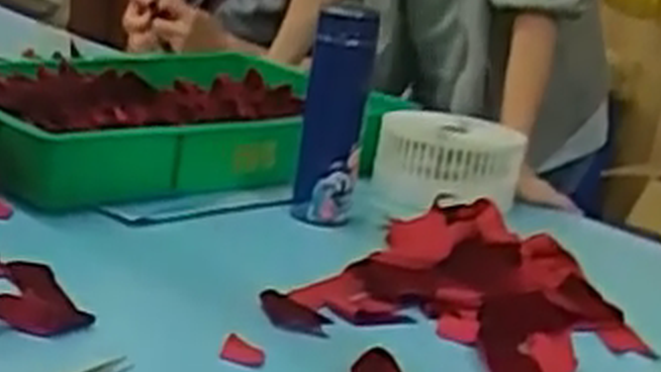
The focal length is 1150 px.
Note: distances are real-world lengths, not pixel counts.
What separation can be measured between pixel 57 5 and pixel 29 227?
1335 mm

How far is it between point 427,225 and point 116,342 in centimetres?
36.9

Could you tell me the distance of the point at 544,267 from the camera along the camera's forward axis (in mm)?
1098

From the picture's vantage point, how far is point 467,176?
1.316 metres

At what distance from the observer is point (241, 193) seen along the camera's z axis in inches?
48.33

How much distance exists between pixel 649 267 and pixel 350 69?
1.173 ft

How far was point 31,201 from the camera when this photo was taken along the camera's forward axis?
1128 mm

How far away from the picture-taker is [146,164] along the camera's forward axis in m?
1.150

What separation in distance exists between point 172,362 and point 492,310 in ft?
0.959

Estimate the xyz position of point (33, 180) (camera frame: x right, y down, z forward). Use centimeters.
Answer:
(-29.2, -0.6, 111.4)

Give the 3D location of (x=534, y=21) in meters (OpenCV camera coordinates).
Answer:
(0.229, -0.186, 1.378)

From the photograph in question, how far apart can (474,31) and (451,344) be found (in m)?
0.617

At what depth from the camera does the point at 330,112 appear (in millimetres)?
1206

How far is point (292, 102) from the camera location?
146.8cm

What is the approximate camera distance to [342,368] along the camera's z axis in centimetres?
86.8

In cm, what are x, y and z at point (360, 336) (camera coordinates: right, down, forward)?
(2.4, 12.1, 93.4)

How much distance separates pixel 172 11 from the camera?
1.707 m
